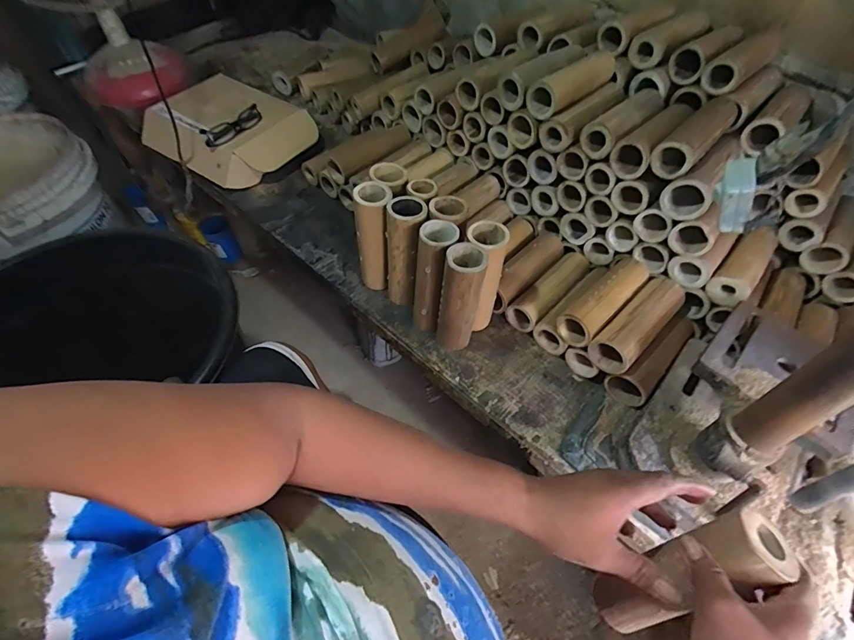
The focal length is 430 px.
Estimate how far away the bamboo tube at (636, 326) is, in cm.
62.6
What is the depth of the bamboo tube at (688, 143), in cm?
61.3
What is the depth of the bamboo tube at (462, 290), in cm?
60.7
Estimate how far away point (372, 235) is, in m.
0.645
